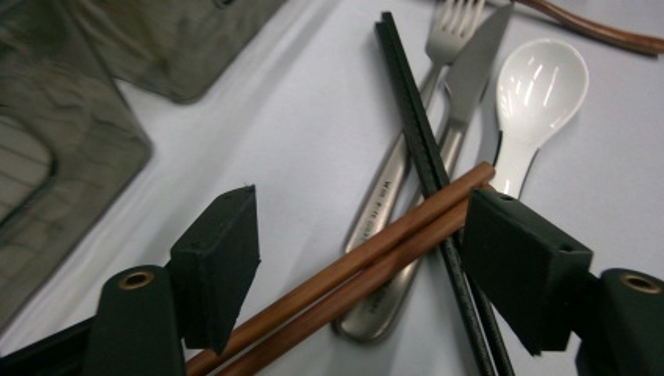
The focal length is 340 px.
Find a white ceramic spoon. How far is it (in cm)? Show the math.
Pixel: (542, 79)
Endpoints: (497, 93), (554, 131)
Apparent size = sqrt((554 - 497)^2 + (131 - 93)^2) = 69 px
True size: about 3.3 cm
Depth = focal length * true size / apparent size = 340 * 3.3 / 69 = 16.3 cm
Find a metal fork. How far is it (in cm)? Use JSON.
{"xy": [365, 323], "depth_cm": 11.9}
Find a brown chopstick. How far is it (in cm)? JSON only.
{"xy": [356, 260], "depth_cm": 11.7}
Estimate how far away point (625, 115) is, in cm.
18.8
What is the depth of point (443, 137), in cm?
16.4
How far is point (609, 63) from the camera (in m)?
0.209
